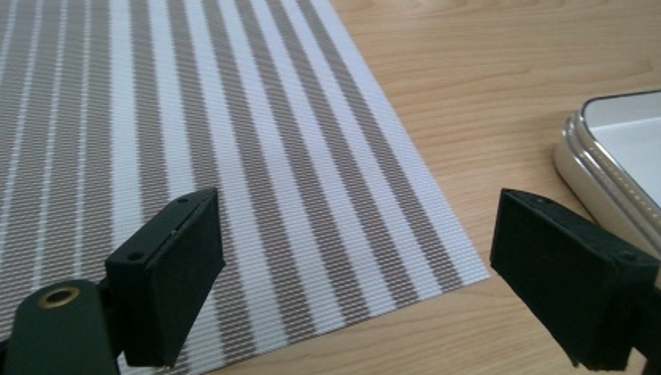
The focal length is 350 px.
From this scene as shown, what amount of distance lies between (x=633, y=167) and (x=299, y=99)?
20.2cm

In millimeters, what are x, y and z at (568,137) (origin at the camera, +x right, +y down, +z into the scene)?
(129, -27, 187)

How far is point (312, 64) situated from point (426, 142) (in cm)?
8.6

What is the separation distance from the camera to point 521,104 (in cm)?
23.1

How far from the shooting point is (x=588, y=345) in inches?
2.59

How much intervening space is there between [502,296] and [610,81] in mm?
231

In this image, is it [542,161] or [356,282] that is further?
[542,161]

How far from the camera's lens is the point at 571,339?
0.228 ft

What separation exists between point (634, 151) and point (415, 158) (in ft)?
0.48

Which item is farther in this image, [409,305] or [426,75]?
[426,75]

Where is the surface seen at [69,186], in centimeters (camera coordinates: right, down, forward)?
(-11.1, 0.0, 14.3)

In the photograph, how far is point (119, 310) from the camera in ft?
0.20

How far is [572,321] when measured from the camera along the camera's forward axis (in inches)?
2.73

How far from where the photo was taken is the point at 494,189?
183 mm

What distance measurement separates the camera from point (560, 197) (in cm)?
18.9

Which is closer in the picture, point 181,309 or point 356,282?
point 181,309

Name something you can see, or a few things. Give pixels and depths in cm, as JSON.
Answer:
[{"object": "striped mat", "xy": [188, 140], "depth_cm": 16.6}]

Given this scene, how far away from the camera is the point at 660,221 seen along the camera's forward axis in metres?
0.15
